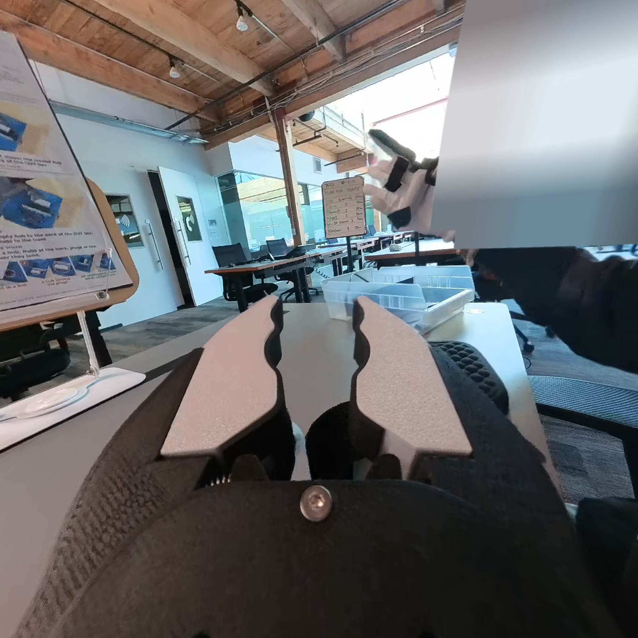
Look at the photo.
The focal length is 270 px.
the spot at [32, 495] vs the dark sleeve located at [569, 303] closest:
The spot at [32, 495].
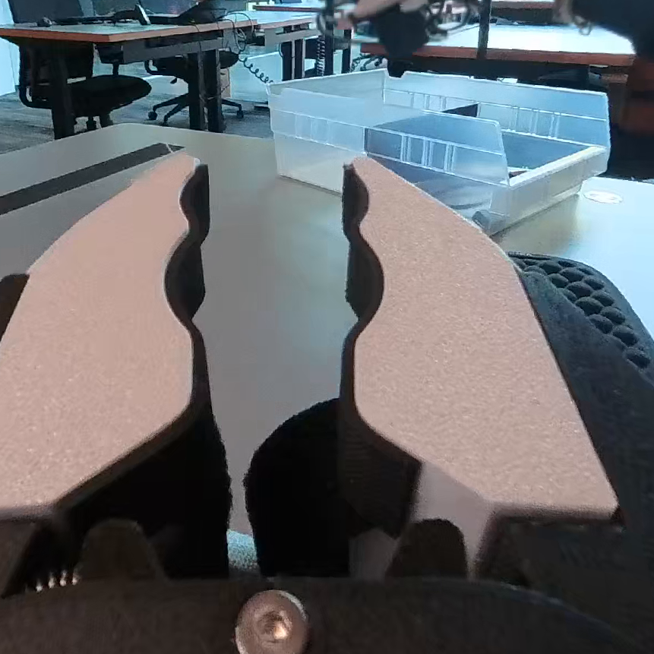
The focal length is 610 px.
the spot at [349, 560] vs the spot at [557, 362] closest:
The spot at [557, 362].
